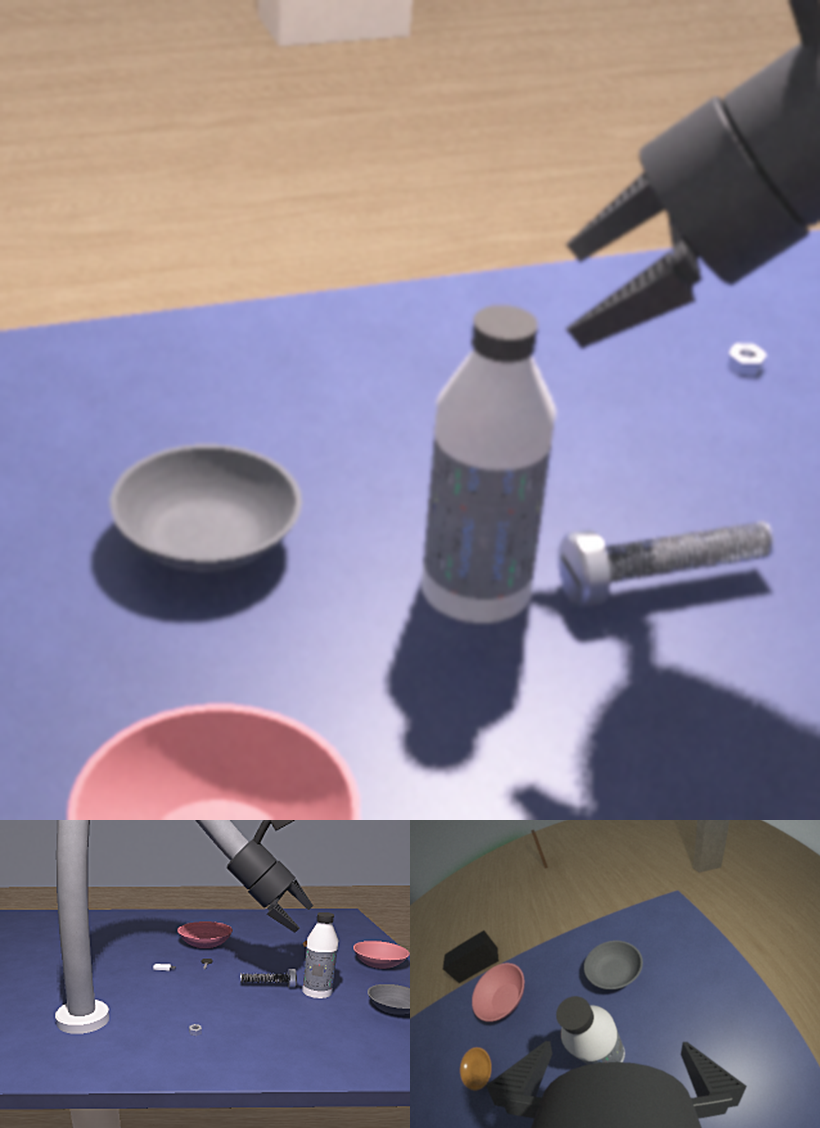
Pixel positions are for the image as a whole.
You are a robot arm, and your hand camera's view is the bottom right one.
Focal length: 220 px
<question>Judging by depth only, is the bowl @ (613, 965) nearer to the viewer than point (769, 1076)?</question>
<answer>no</answer>
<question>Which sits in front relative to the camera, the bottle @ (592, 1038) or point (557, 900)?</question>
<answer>It's the bottle @ (592, 1038).</answer>
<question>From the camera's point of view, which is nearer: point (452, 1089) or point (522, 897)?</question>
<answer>It looks like point (452, 1089) is nearer.</answer>
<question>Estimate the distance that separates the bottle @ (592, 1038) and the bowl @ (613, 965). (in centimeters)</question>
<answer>Around 21.1 centimeters.</answer>
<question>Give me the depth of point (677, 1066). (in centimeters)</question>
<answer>Looks like 28.2 centimeters.</answer>
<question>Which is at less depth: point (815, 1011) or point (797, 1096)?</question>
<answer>Point (797, 1096) is in front.</answer>
